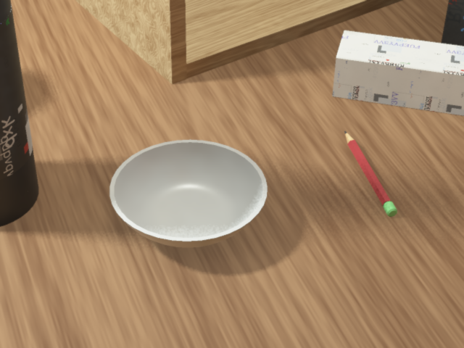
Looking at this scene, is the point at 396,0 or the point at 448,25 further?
the point at 396,0

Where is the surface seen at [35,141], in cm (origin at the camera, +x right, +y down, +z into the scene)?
(-15.2, -2.6, 72.6)

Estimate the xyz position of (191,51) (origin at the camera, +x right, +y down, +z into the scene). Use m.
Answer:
(-0.035, -0.106, 0.804)

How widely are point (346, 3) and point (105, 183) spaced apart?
31.8 cm

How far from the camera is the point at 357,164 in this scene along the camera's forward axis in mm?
709

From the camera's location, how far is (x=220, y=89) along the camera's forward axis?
0.786m

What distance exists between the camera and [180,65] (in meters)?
0.784

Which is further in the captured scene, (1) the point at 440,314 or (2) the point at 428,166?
(2) the point at 428,166

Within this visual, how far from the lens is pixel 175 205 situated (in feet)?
2.177

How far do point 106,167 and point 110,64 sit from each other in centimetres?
14.3

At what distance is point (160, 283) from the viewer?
1.999ft

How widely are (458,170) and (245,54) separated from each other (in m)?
0.223

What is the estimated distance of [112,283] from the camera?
609 mm

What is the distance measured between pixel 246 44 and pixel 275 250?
0.809ft

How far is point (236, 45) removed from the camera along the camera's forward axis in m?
0.813

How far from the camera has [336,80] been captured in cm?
76.8

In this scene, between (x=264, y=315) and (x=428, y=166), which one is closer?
(x=264, y=315)

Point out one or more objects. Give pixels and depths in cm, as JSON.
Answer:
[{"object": "pencil", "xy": [371, 177], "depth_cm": 68.7}]
